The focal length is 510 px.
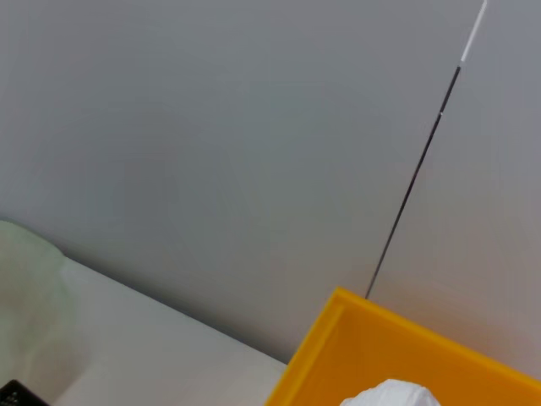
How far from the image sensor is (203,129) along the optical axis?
362 mm

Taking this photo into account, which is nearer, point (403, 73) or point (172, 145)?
point (403, 73)

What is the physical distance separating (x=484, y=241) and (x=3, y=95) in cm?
38.6

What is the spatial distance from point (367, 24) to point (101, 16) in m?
0.18

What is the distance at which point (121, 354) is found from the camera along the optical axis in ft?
1.30

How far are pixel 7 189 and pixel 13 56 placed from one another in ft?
0.44

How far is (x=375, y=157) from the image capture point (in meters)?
0.32

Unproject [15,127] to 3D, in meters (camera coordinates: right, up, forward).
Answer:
(-0.220, 0.065, 0.437)

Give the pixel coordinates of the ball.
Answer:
[393,394]

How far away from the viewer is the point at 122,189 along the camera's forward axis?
1.375 feet

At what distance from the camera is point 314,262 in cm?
37.6

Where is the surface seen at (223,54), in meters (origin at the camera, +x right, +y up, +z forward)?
(-0.034, 0.096, 0.330)

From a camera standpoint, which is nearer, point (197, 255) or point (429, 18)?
point (429, 18)

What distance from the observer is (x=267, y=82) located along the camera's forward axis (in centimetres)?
32.8

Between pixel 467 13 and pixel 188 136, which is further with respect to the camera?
pixel 188 136

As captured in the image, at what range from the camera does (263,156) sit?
0.35 meters

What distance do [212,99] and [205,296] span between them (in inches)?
6.85

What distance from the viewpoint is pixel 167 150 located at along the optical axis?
1.256ft
